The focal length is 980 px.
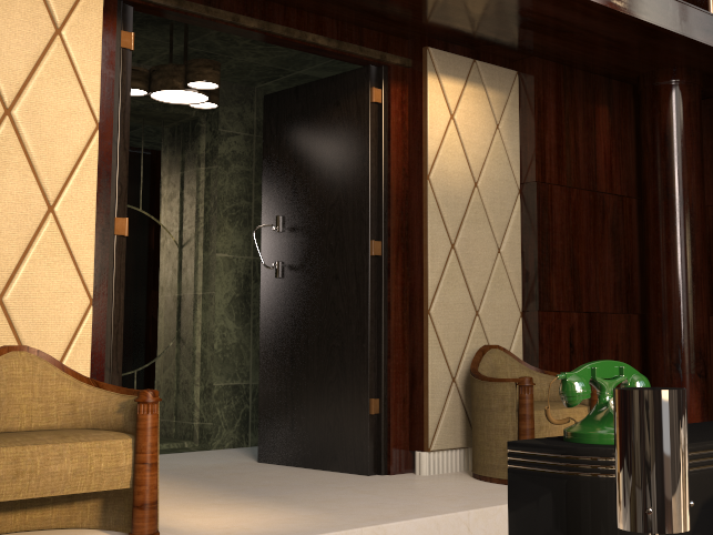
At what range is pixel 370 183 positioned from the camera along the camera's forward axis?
14.1ft

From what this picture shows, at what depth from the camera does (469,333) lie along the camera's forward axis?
14.4 ft

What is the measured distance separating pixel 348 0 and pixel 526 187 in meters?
1.29

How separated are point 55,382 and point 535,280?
2.31 m

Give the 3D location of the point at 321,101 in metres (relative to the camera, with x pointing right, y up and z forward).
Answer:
(-0.16, 0.77, 4.57)

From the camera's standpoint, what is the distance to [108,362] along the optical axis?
348 centimetres

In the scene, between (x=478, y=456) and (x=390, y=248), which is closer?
(x=478, y=456)

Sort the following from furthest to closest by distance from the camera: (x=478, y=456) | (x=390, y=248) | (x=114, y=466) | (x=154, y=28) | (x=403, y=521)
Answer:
1. (x=154, y=28)
2. (x=390, y=248)
3. (x=478, y=456)
4. (x=403, y=521)
5. (x=114, y=466)

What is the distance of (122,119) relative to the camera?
3.59m

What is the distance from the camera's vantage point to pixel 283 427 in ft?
15.2

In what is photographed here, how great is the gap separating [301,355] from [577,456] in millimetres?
3121

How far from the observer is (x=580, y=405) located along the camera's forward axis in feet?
13.7

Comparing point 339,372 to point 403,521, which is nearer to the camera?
point 403,521

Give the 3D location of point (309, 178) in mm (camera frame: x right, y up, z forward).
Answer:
(-215, 416, 4593)

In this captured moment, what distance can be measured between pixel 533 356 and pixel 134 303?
88.4 inches

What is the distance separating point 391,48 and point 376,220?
2.55ft

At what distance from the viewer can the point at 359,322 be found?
4.29m

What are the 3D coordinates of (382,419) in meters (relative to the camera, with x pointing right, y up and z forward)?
(0.11, -0.65, 4.23)

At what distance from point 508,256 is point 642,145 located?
1.01 metres

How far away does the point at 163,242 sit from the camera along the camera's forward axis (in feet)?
18.4

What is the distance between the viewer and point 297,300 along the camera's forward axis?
461 cm

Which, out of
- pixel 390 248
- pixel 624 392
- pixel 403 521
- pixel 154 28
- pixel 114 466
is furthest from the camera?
pixel 154 28

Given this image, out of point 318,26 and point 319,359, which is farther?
point 319,359
